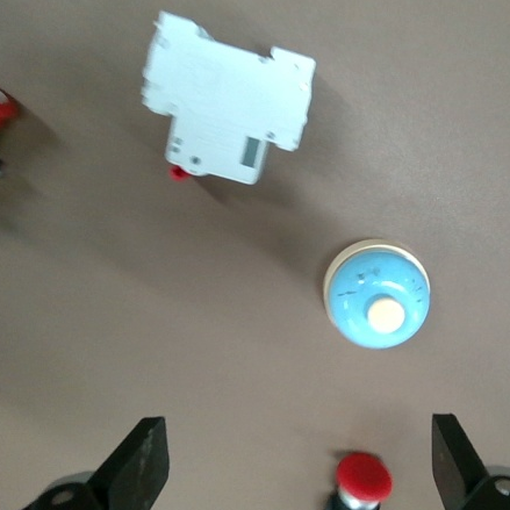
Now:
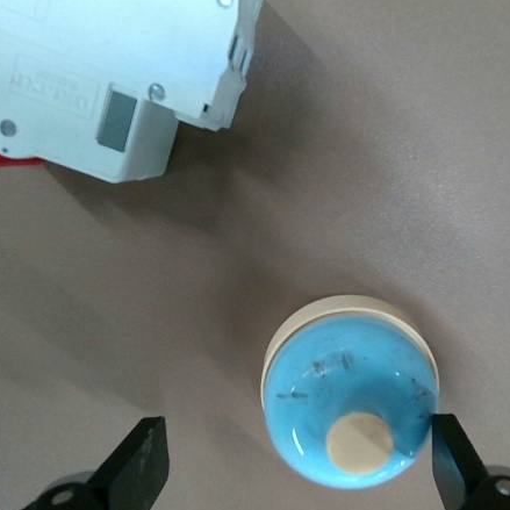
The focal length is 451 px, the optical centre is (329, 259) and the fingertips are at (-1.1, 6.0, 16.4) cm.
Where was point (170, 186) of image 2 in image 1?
[265, 182]
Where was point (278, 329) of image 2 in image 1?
[333, 260]
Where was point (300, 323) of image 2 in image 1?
[347, 255]
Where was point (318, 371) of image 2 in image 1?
[360, 279]
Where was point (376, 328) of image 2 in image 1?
[391, 255]
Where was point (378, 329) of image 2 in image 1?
[392, 255]
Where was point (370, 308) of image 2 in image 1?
[386, 245]
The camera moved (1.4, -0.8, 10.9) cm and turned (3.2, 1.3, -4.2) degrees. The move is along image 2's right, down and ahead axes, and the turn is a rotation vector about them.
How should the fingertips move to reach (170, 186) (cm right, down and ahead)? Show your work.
In image 1: (265, 182)
Lens distortion: small
Without the rotation = (265, 182) rotated by (-3.2, -1.3, 4.2) degrees = (260, 203)
Shift in x = 260 - 170 = 90 px
Pixels from centre = 260 - 329 = -69 px
Depth = (focal length × move right - pixels from centre × move ahead) / shift = (451 × 1.4 - (-69) × 10.9) / 90 = (631.4 - (-752.1)) / 90 = 1383.5 / 90 = 15.4 cm
Right of the camera = (x - centre x) × depth / focal length = (170 - 329) × 15.4 / 451 = -5.4 cm
Down from the camera = (y - centre y) × depth / focal length = (186 - 259) × 15.4 / 451 = -2.5 cm
Offset = (right, down, depth) - fingertips = (-5.4, -2.5, 15.4) - (-1.1, 6.0, 16.4) = (-4.3, -8.5, -1.0) cm
Would the fingertips close on that exact spot? no
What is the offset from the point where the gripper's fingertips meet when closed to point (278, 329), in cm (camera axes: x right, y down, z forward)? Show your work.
In image 1: (333, 260)
Lens distortion: small
Without the rotation = (333, 260) rotated by (-3.2, -1.3, 4.2) degrees = (322, 285)
Shift in x = 322 - 278 = 44 px
Pixels from centre = 322 - 329 = -7 px
Depth = (focal length × move right - pixels from centre × move ahead) / shift = (451 × 1.4 - (-7) × 10.9) / 44 = (631.4 - (-76.3)) / 44 = 707.7 / 44 = 16.1 cm
Right of the camera = (x - centre x) × depth / focal length = (278 - 329) × 16.1 / 451 = -1.8 cm
Down from the camera = (y - centre y) × depth / focal length = (329 - 259) × 16.1 / 451 = 2.5 cm
Offset = (right, down, depth) - fingertips = (-1.8, 2.5, 16.1) - (-1.1, 6.0, 16.4) = (-0.7, -3.5, -0.3) cm
Would the fingertips close on that exact spot? no
